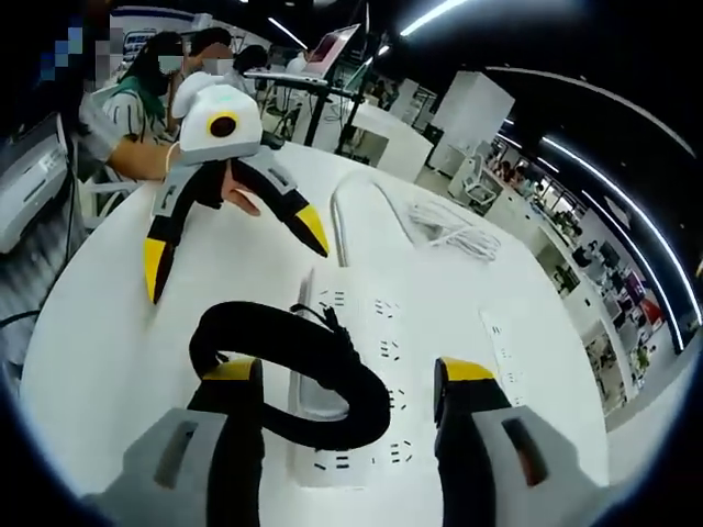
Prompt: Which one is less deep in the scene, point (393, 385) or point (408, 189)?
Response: Point (393, 385).

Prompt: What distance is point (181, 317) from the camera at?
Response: Around 166 millimetres.

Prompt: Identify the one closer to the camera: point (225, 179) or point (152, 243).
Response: Point (152, 243).

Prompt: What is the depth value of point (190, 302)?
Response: Around 181 millimetres.

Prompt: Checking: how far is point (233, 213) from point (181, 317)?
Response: Around 168 millimetres.

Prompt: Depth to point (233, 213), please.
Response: Around 287 millimetres.

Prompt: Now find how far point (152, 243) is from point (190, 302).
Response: Around 71 millimetres.

